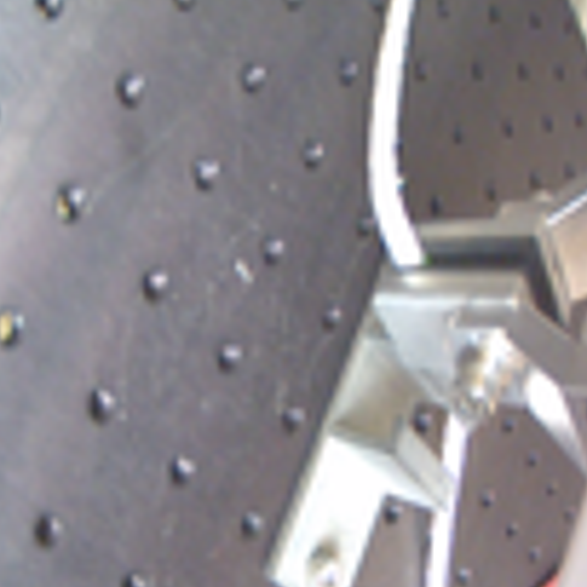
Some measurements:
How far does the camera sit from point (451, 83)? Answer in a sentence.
It's about 7.8 inches away.
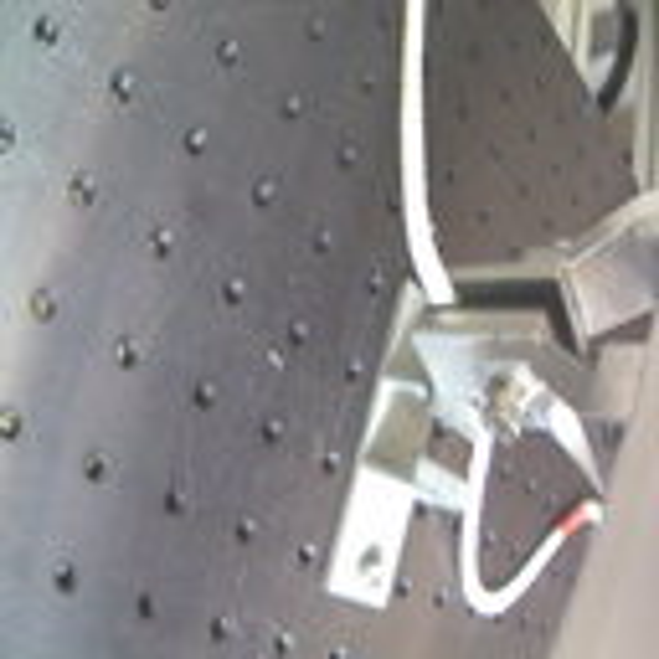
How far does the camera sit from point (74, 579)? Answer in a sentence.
It's about 4.9 inches away.
